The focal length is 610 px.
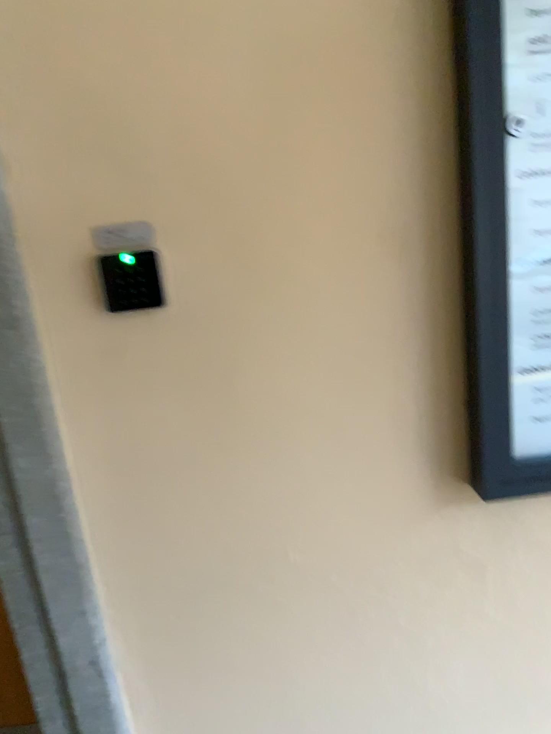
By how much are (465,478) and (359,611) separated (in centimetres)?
30

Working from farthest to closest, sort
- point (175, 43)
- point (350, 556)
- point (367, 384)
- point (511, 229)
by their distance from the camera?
point (350, 556) → point (367, 384) → point (511, 229) → point (175, 43)

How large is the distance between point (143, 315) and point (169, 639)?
58 cm

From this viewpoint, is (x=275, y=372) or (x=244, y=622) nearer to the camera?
(x=275, y=372)

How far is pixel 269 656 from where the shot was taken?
1097 mm

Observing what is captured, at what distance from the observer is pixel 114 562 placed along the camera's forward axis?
1.02 m

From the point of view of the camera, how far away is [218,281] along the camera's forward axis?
0.92 meters

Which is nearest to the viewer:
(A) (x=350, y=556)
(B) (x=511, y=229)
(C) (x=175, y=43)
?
(C) (x=175, y=43)

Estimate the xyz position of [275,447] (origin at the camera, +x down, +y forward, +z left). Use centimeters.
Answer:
(14, 100, 0)

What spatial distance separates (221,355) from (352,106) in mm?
412

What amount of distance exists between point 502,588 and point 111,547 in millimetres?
683

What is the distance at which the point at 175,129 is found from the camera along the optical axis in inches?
33.9

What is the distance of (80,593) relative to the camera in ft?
3.24

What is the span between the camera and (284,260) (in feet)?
3.03

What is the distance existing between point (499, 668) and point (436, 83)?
1013 mm

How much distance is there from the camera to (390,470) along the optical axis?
1022 millimetres

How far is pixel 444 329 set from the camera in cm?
97

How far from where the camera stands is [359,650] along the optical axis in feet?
3.62

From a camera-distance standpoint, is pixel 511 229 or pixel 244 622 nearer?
pixel 511 229

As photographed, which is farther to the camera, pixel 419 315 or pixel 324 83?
pixel 419 315

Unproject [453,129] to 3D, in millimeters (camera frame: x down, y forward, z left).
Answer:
(-332, 885, -259)

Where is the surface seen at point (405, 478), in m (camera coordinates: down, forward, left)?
(0.20, 1.03, -0.22)

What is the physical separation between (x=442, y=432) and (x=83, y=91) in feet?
2.45
